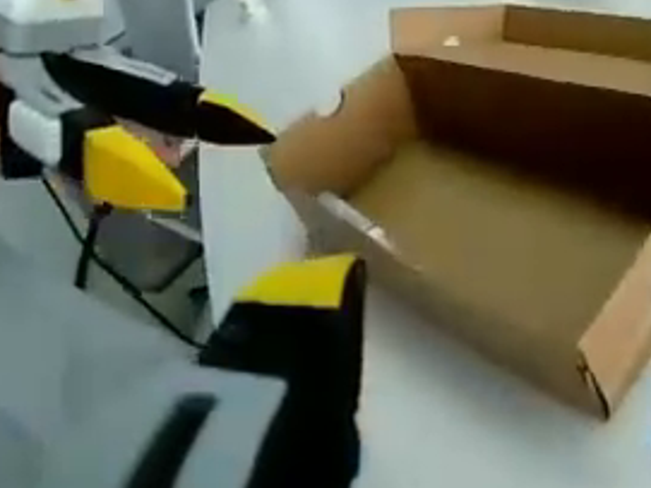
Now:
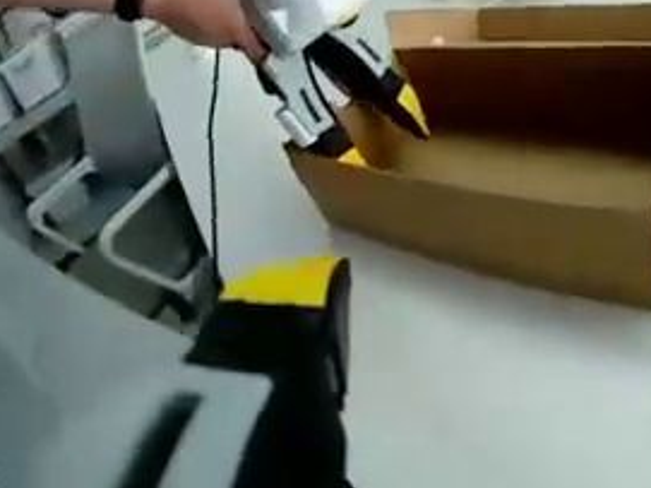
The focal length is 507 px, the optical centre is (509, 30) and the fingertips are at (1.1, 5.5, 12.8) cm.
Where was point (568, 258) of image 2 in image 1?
[506, 350]
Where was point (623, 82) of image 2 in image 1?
[629, 134]
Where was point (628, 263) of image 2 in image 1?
[564, 373]
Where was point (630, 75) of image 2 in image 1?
[634, 129]
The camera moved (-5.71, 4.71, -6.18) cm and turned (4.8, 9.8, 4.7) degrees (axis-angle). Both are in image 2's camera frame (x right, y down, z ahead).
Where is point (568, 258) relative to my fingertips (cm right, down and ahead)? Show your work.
Match in image 1: (506, 350)
Lens distortion: too large to triangulate
Estimated depth ~ 25.9 cm
Right of the camera ~ 3.2 cm
Down from the camera ~ 12.6 cm
From the fingertips = (right, down, depth) - fingertips = (3.2, 12.6, 25.9) - (1.1, 5.5, 12.8) = (2.1, 7.1, 13.1) cm
Is that point where the fingertips would close? no
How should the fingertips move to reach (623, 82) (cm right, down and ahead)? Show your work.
Match in image 1: (629, 134)
Lens distortion: small
Corrected for the turn = (629, 134) rotated by (-4.8, -9.8, -4.7) degrees = (551, 169)
Parallax in y = 169 - 82 = 87 px
Pixels from centre = 169 - 30 = 139 px
Depth = (focal length * move down - pixels from centre * move ahead) / parallax = (507 * 4.71 - 139 * (-6.18)) / 87 = (2387.97 - (-859.02)) / 87 = 3246.99 / 87 = 37.3 cm
Right of the camera ~ 8.6 cm
Down from the camera ~ 3.9 cm
From the fingertips = (right, down, depth) - fingertips = (8.6, 3.9, 37.3) - (1.1, 5.5, 12.8) = (7.5, -1.6, 24.5) cm
Is that point where the fingertips would close? no
